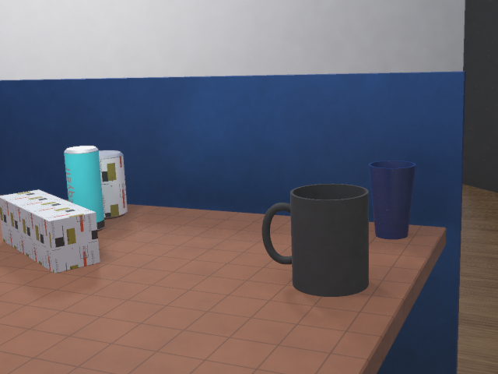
direct distance the surface at (x=412, y=2)–the mug at (x=325, y=238): 418 cm.
the mug at (x=325, y=238) camera depth: 75 cm.
the box at (x=50, y=230) vs the surface at (x=224, y=369) nearer: The surface at (x=224, y=369).
d(the surface at (x=224, y=369), the box at (x=50, y=230)): 37 cm.
distance from camera to the surface at (x=15, y=238): 99 cm.
dist the can at (x=85, y=180) to the cup at (x=391, y=197): 47 cm.
the surface at (x=420, y=255) distance from lens: 90 cm.
